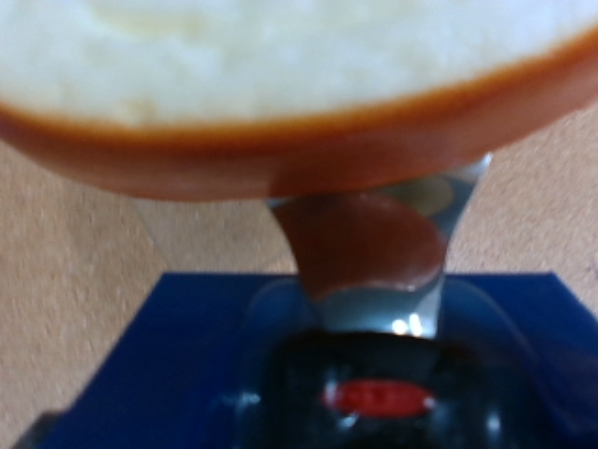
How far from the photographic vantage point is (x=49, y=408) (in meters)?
0.310

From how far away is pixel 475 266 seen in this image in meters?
0.326

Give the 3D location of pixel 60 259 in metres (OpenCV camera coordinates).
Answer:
(-0.142, 0.020, 0.328)

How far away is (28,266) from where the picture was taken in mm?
328

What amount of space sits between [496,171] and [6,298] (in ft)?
0.953

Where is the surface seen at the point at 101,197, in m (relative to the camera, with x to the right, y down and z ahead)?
(-0.121, -0.015, 0.336)

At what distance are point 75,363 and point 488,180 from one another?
0.255 m

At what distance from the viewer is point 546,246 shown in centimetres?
32.8

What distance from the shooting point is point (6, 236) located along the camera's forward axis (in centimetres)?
33.2

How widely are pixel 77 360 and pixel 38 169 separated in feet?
0.377

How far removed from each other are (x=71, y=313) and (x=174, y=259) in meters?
0.063

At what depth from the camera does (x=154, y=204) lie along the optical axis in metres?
0.335

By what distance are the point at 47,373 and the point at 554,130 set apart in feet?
1.055

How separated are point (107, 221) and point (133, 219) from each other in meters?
0.015

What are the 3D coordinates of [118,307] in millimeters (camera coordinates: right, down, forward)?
(-106, 47, 322)

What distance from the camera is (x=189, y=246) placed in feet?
1.079

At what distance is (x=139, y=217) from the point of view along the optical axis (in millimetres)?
333

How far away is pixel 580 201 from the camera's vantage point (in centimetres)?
33.4
